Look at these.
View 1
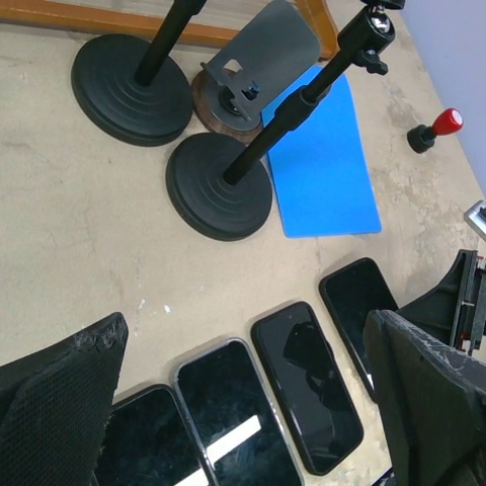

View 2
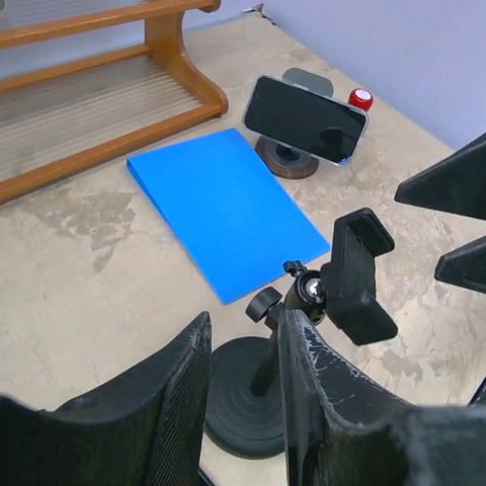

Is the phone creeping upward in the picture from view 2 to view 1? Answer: no
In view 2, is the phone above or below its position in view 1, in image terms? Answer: above
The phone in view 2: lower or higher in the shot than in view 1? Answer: higher
